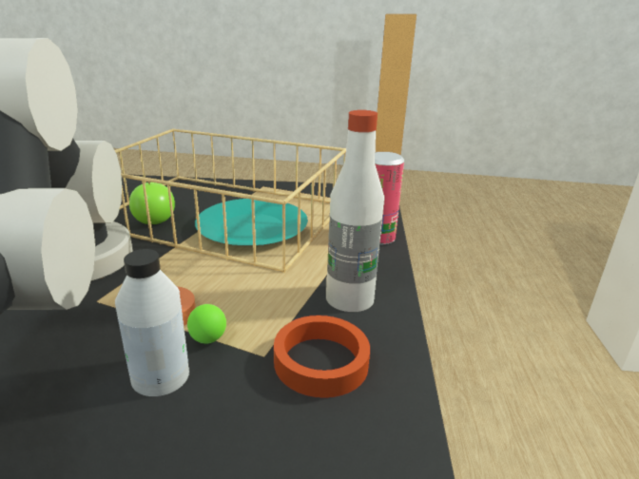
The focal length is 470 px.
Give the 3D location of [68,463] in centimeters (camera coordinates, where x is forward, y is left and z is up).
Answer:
(36.7, 20.5, -18.3)

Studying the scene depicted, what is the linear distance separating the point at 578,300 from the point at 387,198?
71.14 inches

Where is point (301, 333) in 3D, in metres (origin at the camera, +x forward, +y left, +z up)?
(0.512, 0.020, -0.102)

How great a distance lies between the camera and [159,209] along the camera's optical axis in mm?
738

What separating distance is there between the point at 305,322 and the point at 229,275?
0.562 ft

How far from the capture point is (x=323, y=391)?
442mm

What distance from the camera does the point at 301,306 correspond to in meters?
0.577

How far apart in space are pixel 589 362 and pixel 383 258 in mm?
1459

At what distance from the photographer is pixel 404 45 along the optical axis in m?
2.562

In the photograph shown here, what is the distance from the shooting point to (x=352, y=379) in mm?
448

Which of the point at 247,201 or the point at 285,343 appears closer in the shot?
the point at 285,343

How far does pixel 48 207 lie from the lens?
0.370 metres

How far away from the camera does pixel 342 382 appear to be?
0.443m

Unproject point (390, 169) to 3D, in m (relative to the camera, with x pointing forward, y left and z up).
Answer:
(0.670, -0.098, 0.098)

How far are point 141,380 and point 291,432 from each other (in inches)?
5.84

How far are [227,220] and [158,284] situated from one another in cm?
38.8

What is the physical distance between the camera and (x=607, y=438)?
4.854 feet

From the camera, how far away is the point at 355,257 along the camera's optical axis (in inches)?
21.15

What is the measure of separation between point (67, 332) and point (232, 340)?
191 mm
